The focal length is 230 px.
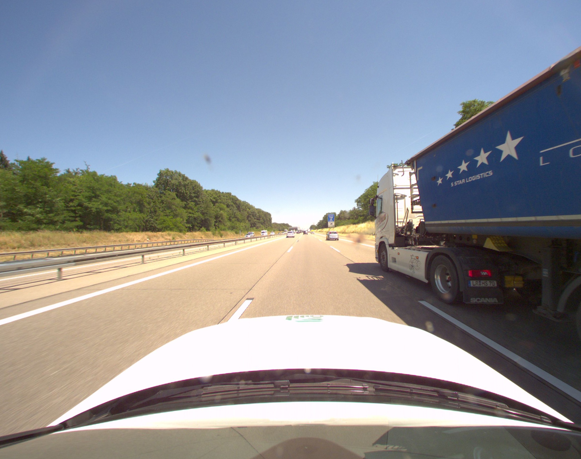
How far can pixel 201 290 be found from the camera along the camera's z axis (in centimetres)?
622

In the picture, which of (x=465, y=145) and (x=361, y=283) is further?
(x=361, y=283)

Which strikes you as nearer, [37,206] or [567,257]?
[567,257]

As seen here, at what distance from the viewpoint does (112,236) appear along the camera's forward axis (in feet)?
124

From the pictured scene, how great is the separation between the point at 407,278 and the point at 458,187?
3.77 meters

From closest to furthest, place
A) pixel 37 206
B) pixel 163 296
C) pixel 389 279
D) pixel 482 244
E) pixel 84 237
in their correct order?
pixel 482 244 → pixel 163 296 → pixel 389 279 → pixel 84 237 → pixel 37 206

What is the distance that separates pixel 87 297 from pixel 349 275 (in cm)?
718

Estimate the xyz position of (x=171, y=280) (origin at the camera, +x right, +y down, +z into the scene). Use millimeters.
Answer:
(-3810, 1628, 7740)

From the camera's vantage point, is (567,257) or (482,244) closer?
(567,257)

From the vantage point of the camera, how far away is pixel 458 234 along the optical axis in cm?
473

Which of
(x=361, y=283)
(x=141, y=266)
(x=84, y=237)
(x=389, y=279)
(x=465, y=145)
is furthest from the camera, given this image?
(x=84, y=237)

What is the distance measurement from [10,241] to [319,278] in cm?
3411

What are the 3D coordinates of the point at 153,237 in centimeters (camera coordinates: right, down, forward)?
(-2695, 149, 4748)

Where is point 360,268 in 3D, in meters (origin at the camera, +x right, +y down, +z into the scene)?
(2.78, 1.53, 9.10)

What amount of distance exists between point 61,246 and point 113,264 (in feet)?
79.1

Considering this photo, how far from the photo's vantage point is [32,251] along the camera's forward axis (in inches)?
924

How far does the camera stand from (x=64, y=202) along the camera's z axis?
44.6 m

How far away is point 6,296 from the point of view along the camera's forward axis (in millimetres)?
6221

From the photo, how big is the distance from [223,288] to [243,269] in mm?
3317

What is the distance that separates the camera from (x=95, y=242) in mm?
33562

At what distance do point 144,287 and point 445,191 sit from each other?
781 centimetres

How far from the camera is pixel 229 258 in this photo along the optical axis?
1337cm

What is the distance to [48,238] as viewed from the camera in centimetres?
2854
